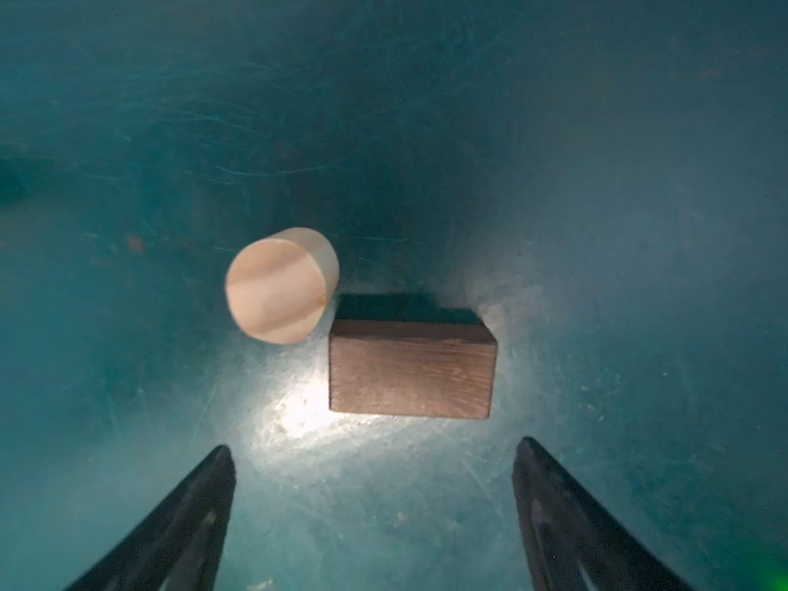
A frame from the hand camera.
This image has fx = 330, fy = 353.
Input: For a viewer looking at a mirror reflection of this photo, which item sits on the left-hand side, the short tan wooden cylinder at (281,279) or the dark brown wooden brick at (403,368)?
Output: the dark brown wooden brick
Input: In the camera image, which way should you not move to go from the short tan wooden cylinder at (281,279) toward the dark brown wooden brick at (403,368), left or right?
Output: left
